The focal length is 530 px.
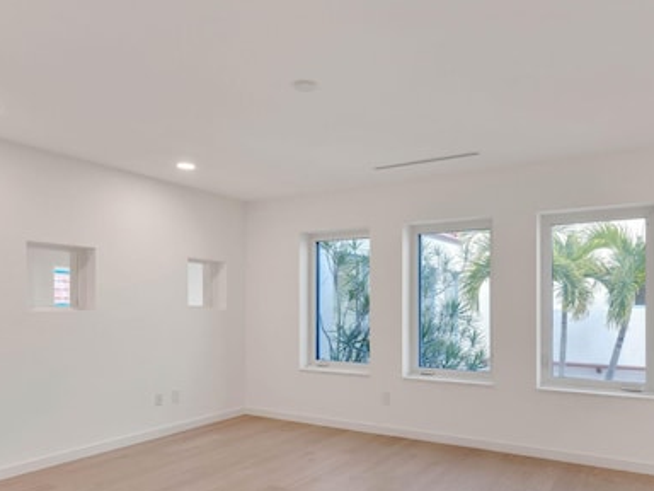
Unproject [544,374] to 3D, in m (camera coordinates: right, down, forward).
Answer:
(1.82, 1.08, 4.25)

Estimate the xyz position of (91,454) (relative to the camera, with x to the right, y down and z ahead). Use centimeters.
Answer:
(-193, 172, 426)

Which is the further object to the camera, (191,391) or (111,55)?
(191,391)

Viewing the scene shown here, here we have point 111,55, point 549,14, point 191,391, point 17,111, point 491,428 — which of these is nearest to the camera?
point 549,14

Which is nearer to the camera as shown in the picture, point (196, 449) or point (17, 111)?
point (17, 111)

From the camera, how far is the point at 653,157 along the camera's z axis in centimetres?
385

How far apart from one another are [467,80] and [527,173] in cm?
186

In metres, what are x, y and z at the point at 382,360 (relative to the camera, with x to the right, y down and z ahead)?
(0.54, 1.13, 5.01)

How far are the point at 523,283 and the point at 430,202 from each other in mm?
1142

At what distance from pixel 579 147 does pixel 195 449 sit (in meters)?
3.91

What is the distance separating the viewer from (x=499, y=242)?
176 inches

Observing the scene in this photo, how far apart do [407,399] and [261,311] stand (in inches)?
76.7

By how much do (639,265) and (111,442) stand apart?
14.9 ft

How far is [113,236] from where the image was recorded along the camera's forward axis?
4620 mm

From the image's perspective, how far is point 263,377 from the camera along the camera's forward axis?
18.9ft

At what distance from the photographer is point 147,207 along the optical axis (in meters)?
4.94

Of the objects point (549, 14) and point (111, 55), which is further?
point (111, 55)

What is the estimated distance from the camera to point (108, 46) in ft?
8.23

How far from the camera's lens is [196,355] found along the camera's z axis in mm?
5290

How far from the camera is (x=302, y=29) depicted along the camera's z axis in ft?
7.64

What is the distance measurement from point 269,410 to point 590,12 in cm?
476

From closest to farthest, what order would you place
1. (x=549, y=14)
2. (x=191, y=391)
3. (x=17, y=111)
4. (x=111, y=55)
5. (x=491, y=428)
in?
(x=549, y=14)
(x=111, y=55)
(x=17, y=111)
(x=491, y=428)
(x=191, y=391)

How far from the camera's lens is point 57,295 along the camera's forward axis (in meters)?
4.42
